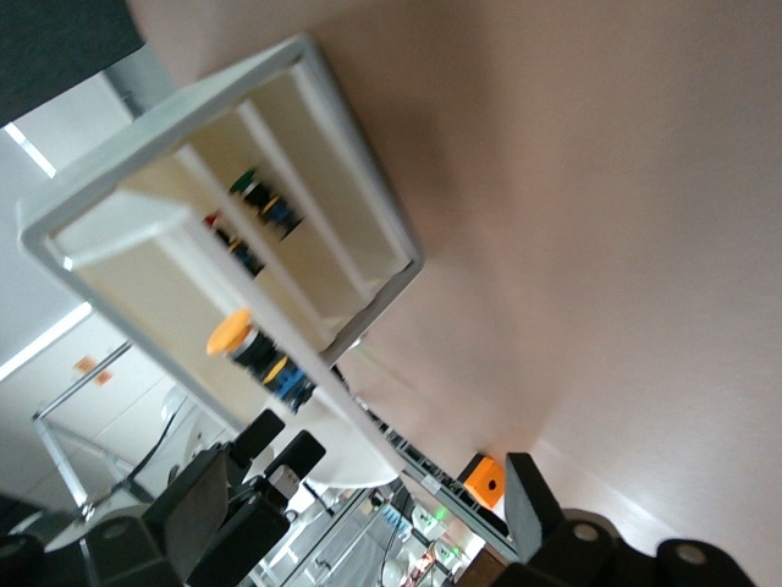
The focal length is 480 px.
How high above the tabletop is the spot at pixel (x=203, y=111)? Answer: 127 millimetres.
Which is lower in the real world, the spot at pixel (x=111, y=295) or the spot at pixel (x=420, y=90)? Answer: The spot at pixel (x=420, y=90).
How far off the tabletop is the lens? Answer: 256 millimetres.
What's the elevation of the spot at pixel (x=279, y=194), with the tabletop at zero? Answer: 89 millimetres.
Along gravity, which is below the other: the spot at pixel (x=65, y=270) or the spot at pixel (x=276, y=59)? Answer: The spot at pixel (x=276, y=59).
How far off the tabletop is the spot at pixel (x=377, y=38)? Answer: 0 millimetres.
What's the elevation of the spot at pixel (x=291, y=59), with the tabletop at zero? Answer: 31 millimetres.
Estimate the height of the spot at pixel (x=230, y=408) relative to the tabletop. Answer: 275 millimetres.
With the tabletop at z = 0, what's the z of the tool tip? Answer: 247 millimetres.
